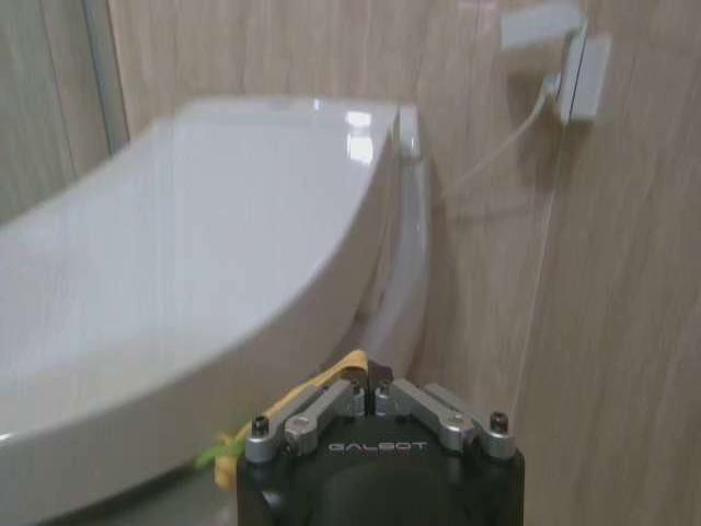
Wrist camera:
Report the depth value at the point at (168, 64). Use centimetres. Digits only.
88.1
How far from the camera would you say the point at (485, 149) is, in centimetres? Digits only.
75.1
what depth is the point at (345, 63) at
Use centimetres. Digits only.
77.3
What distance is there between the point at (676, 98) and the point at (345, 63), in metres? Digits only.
0.579
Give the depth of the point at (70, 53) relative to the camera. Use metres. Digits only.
0.878
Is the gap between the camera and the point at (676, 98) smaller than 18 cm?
No
